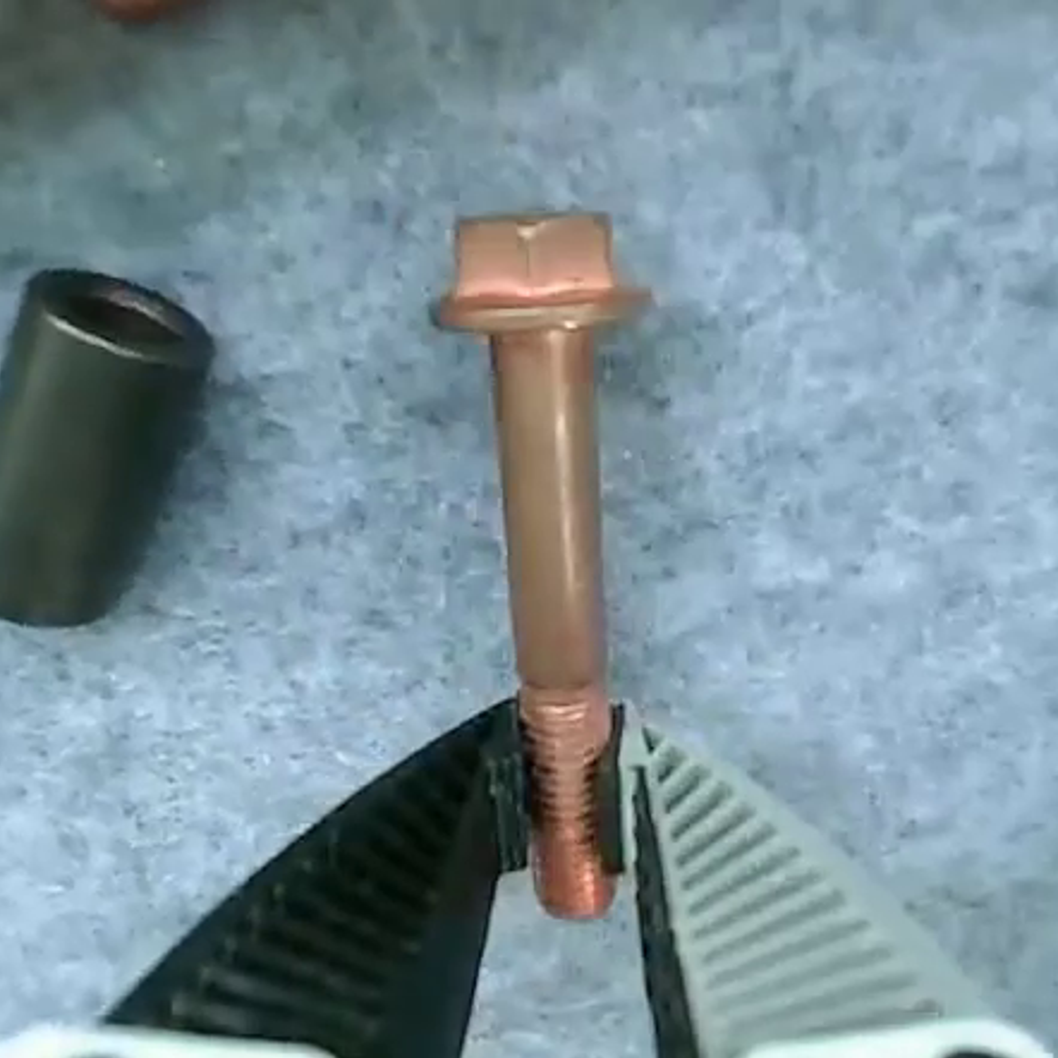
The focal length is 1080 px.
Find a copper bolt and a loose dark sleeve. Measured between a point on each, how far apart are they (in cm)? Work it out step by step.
Copper bolt: pixel (544, 477), depth ≈ 10.3 cm
Loose dark sleeve: pixel (75, 446), depth ≈ 10.4 cm
Difference across the image ≈ 4.5 cm
Depth difference = 10.4 − 10.3 = 0.1 cm
Distance = √(difference across the image² + depth difference²) = √(4.5² + 0.1²) = 4.5 cm
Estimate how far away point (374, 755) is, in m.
0.134
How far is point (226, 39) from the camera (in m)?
0.102
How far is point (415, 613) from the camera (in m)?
0.126
